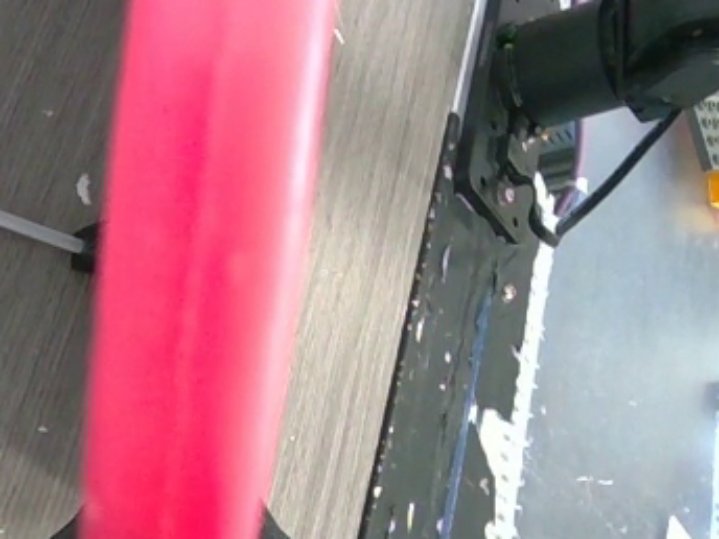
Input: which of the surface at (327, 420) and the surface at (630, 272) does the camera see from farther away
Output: surface at (630, 272)
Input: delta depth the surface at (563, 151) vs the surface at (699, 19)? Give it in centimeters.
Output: 15.1
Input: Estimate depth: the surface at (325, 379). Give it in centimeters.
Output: 39.8
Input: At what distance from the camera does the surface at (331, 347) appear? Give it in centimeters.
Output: 40.5
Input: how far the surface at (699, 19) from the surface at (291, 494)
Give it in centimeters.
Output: 30.5
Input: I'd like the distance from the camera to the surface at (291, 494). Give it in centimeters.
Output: 36.7
